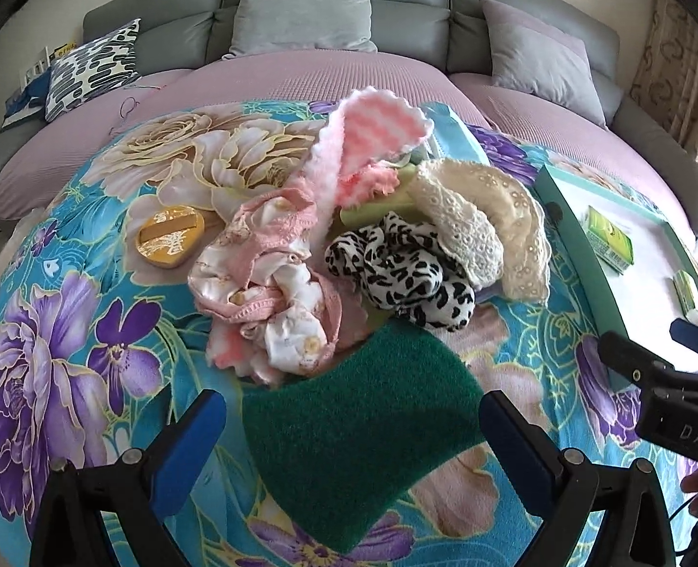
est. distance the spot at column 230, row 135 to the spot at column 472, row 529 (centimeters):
38.1
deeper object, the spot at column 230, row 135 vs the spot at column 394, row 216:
spot at column 230, row 135
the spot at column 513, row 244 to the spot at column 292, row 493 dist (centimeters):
15.9
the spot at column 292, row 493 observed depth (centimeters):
8.8
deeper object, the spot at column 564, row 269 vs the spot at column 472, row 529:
spot at column 564, row 269
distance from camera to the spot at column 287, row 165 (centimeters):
24.9
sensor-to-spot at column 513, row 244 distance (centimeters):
14.6
